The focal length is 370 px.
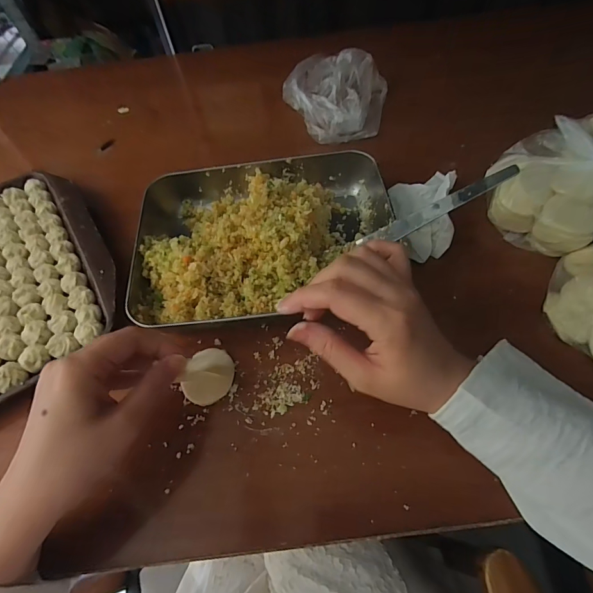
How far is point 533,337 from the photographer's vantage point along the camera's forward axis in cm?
33.9

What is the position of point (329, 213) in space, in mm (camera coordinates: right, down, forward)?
(38, -95, 423)

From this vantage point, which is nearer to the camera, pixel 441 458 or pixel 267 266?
pixel 441 458

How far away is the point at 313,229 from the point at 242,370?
0.155 meters

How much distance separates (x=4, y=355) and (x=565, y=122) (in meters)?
0.597

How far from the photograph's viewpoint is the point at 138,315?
32.9 centimetres

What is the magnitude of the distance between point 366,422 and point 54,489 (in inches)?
8.62

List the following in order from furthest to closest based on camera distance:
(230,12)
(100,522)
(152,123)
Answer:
(230,12)
(152,123)
(100,522)

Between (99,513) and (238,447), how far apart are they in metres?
0.114

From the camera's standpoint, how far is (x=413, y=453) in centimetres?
28.8

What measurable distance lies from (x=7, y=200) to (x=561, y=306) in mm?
621

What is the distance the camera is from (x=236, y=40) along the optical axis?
762 millimetres

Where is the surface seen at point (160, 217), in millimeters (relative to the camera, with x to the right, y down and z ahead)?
(-153, -90, 416)

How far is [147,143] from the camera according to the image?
0.568 meters

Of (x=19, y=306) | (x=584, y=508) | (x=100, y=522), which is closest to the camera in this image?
(x=584, y=508)

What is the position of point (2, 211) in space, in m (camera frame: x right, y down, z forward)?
(-0.357, -0.104, 0.449)

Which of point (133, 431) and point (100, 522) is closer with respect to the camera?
point (133, 431)

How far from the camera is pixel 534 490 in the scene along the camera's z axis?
0.244 meters

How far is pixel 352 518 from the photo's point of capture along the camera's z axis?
271 mm

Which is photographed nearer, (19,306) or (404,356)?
(404,356)

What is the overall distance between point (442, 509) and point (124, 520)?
237 mm

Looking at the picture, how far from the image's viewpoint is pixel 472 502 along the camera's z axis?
270 mm

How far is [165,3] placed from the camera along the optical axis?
68.7cm
